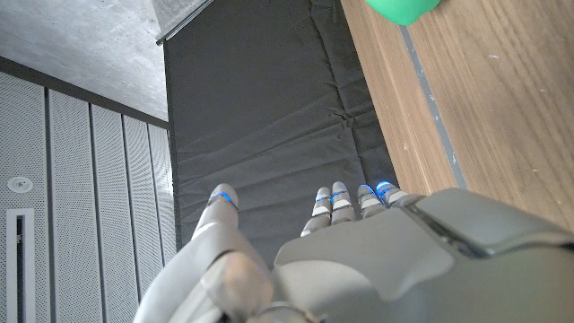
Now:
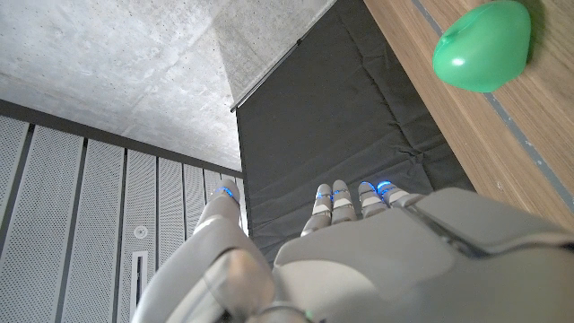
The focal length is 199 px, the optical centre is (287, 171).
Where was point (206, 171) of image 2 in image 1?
[127, 119]
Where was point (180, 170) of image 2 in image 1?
[86, 112]
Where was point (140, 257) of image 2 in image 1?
[21, 216]
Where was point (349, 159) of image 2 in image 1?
[286, 117]
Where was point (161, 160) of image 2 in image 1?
[54, 93]
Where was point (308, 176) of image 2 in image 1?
[242, 132]
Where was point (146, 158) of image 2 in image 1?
[26, 87]
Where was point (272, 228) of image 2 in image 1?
[200, 185]
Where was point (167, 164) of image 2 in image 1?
[63, 101]
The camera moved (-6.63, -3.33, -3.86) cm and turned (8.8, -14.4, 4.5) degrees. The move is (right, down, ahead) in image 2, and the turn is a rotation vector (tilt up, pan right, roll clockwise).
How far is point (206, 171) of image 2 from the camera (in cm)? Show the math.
Same point in image 1: (127, 119)
Lens distortion: small
Without the rotation = (127, 119) rotated by (-8.8, 14.4, -4.5) degrees = (197, 165)
Shift in x = 197 - 206 = -9 px, too small to triangulate
Estimated depth ≈ 184.6 cm
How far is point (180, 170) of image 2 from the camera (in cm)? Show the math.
Same point in image 1: (86, 112)
Lens distortion: small
Without the rotation = (86, 112) rotated by (-8.8, 14.4, -4.5) degrees = (169, 163)
Shift in x = 169 - 180 = -11 px
Pixels from centre = 169 - 287 = -118 px
Depth = (focal length · move right - pixels from centre · move ahead) / shift = (199 · (-6.63) - (-118) · (-3.86)) / (-11) = (-1319.37 - 455.48) / (-11) = -1774.85 / (-11) = 161.3 cm
